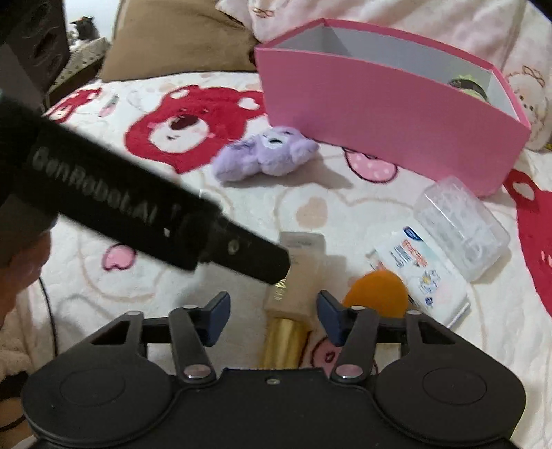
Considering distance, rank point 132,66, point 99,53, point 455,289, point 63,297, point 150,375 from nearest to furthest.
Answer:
point 150,375 → point 455,289 → point 63,297 → point 132,66 → point 99,53

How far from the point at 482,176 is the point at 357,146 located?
146 mm

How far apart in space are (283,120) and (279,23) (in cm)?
25.3

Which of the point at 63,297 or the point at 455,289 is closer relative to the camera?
the point at 455,289

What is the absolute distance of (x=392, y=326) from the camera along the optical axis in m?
0.085

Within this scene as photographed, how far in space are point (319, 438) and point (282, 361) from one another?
0.114 meters

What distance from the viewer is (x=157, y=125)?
0.364 meters

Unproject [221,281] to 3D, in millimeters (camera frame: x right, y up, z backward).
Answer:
(-41, -32, -204)

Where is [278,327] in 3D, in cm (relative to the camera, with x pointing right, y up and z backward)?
(0.4, -5.5, -15.9)

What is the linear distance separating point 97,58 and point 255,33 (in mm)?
1231

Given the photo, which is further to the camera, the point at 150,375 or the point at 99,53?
the point at 99,53

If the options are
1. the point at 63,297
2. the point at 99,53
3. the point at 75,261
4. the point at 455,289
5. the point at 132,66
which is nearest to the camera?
the point at 455,289

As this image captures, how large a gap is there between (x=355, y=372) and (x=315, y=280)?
11.0 centimetres

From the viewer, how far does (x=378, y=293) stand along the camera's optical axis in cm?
15.5

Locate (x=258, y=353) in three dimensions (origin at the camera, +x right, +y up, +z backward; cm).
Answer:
(-1.0, -7.9, -17.1)

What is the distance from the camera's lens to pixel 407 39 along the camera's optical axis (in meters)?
0.259

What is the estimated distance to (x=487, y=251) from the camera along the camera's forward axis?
165mm

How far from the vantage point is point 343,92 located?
0.216 metres

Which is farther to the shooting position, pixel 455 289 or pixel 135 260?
pixel 135 260

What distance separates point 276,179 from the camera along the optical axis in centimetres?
26.1

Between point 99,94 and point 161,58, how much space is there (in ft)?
0.808

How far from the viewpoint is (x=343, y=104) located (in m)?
0.229

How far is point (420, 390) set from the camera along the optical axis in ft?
0.150
